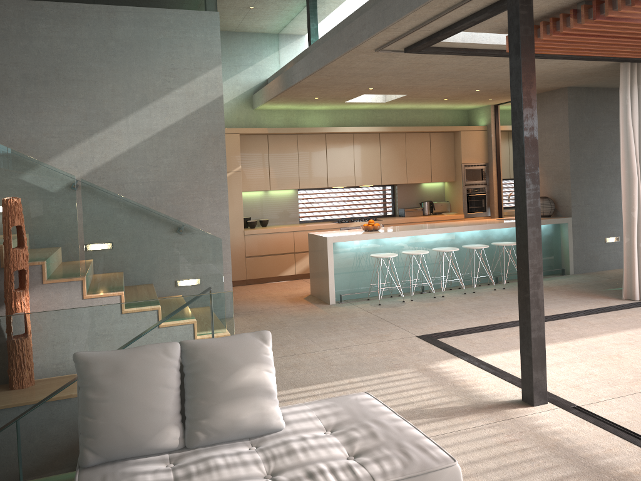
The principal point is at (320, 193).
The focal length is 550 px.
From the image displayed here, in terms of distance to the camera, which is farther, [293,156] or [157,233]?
[293,156]

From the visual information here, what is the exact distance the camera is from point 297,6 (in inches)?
330

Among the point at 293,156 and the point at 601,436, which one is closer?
the point at 601,436

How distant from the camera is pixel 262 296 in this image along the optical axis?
8.09 meters

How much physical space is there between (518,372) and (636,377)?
2.88ft

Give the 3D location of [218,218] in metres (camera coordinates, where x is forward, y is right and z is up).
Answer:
(6.84, -1.26, -0.31)

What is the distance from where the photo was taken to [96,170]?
251 inches

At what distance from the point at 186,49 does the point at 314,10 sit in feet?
6.96

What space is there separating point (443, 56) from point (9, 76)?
15.6ft

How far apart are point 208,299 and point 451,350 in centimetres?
274

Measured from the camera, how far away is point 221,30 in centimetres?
946

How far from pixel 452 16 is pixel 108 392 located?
3.76 metres

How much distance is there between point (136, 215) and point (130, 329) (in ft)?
7.22

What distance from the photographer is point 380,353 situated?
5.19 metres

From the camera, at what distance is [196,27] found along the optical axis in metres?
6.74

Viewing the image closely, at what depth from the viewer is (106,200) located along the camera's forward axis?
5164 mm

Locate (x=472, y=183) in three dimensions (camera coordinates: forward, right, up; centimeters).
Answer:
(1050, 289, 19)

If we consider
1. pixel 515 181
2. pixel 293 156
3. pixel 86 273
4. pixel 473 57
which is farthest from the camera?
pixel 293 156

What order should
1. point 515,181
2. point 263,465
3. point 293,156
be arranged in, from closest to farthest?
point 263,465
point 515,181
point 293,156

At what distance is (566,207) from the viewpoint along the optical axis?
882 centimetres

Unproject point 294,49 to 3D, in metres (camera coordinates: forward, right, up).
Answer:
(8.99, -0.42, 2.35)

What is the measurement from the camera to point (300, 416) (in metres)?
2.94

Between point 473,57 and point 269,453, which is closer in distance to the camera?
point 269,453
